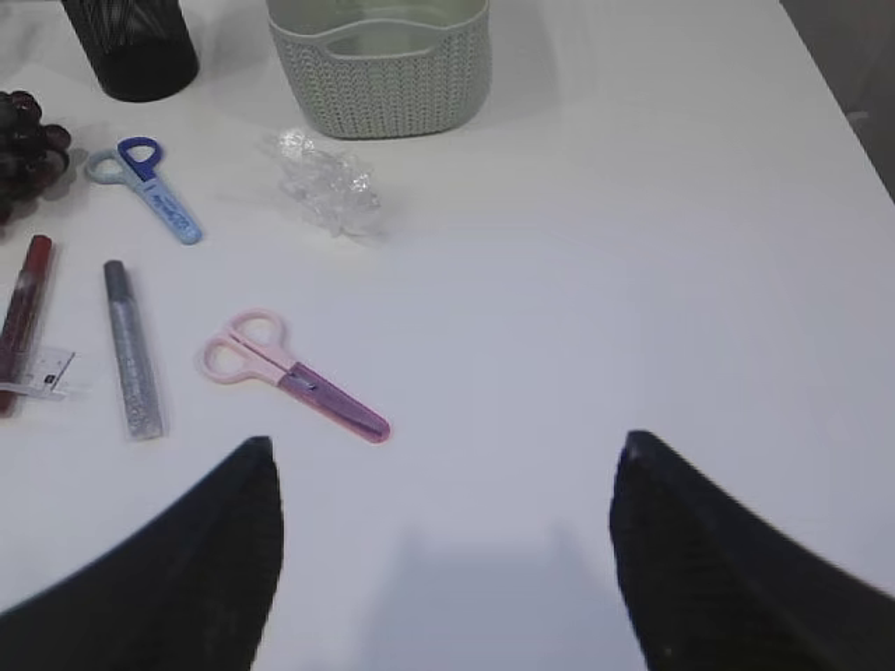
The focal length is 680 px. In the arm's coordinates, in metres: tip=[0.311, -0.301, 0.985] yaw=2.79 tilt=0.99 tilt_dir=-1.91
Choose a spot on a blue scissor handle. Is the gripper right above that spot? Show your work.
Blue scissor handle: pixel (144, 167)
Going straight down, the gripper lands at: (446, 633)
Error right in the picture ~ -0.209 m
Error up in the picture ~ 0.312 m
Picture right, in the arm's axes = (cos(yaw), sin(yaw)) = (cos(2.79), sin(2.79)) = (-0.939, 0.344)
Picture up, in the arm's axes = (-sin(yaw), cos(yaw)) = (-0.344, -0.939)
Move = error right * picture right + error up * picture up = -0.209 * (-0.939, 0.344) + 0.312 * (-0.344, -0.939) = (0.089, -0.365) m
Target = tip + move = (0.311, -0.301) + (0.089, -0.365) = (0.400, -0.666) m
Distance to move = sqrt(0.089**2 + (-0.365)**2) = 0.376 m
Lined up (within 0.02 m)? 0.376 >= 0.02, so no
